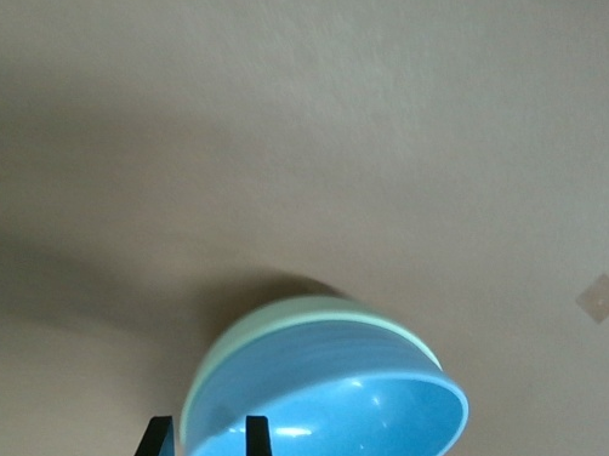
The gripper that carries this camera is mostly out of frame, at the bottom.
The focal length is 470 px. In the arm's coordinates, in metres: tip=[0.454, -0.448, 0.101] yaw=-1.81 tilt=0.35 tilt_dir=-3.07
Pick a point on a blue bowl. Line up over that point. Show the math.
Blue bowl: at (358, 400)
Going straight down, the gripper lands at: (207, 421)
Gap right in the picture ≈ 0.082 m
Gap up in the picture ≈ -0.047 m (measured in the arm's xy plane; from this camera angle, the point appears above the landing spot)
Picture right, in the arm's axes = (cos(yaw), sin(yaw)) = (cos(-1.81), sin(-1.81)) = (-0.237, -0.972)
Picture up, in the arm's axes = (-sin(yaw), cos(yaw)) = (0.972, -0.237)
Move = gap right * picture right + gap up * picture up = 0.082 * (-0.237, -0.972) + (-0.047) * (0.972, -0.237) = (-0.065, -0.069) m
Target = tip + move = (0.454, -0.448) + (-0.065, -0.069) = (0.389, -0.517) m
Distance to move = sqrt((-0.065)^2 + (-0.069)^2) = 0.095 m
Lined up before the move (within 0.02 m)? 0.095 >= 0.02, so no
